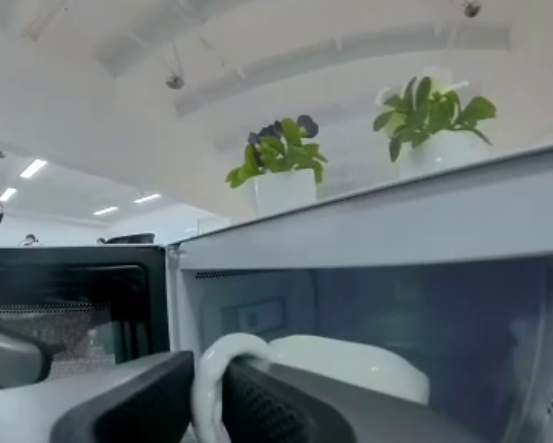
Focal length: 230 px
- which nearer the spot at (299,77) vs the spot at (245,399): The spot at (245,399).
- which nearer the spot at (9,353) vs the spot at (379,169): The spot at (9,353).
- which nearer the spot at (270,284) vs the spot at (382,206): The spot at (382,206).
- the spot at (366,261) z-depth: 10.3 cm.
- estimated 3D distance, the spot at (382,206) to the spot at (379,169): 580.2 cm.
